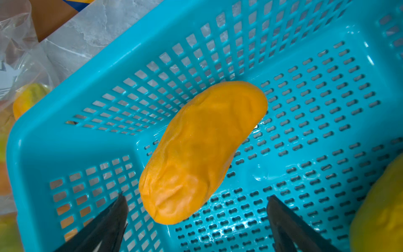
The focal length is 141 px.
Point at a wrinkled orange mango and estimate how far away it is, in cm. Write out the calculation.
Location: (202, 152)
Endpoints: (153, 219), (241, 81)
Apparent size = √((241 − 153)² + (219 − 81)²) = 164 px
Actual size ≈ 14.3 cm
Distance = focal length × actual size ÷ apparent size = 141 × 14.3 ÷ 164 = 12.3 cm
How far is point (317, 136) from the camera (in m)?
0.145
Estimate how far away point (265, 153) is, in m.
0.158
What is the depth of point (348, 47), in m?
0.139
